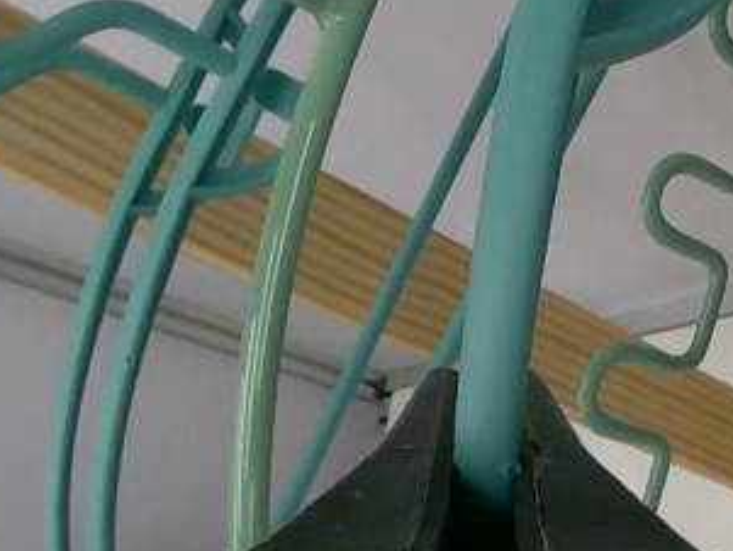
Prompt: Looking at this photo, what's the depth of the surface at <590, 42>? Give it in cm. Reply in plain English.
Response: The distance from the camera to the surface at <590, 42> comes out to 10 cm.

Prompt: Looking at this photo, what's the depth of the surface at <127, 225>? Give it in cm. Reply in plain English.
Response: The distance from the camera to the surface at <127, 225> comes out to 27 cm.

Prompt: Looking at this photo, what's the depth of the surface at <463, 281>? Give it in cm. Reply in plain English.
Response: The distance from the camera to the surface at <463, 281> comes out to 38 cm.

Prompt: Looking at this photo, what's the depth of the surface at <573, 206>? Give it in cm. Reply in plain English.
Response: The distance from the camera to the surface at <573, 206> comes out to 64 cm.

Prompt: Looking at this photo, what's the depth of the surface at <130, 444>? Give it in cm. Reply in plain English.
Response: The distance from the camera to the surface at <130, 444> comes out to 95 cm.

Prompt: Looking at this photo, what's the depth of the surface at <25, 474>? Give it in cm. Reply in plain English.
Response: The distance from the camera to the surface at <25, 474> comes out to 90 cm.

Prompt: Give me the depth of the surface at <400, 3>. Give it in cm. Reply in plain English.
Response: The depth of the surface at <400, 3> is 48 cm.

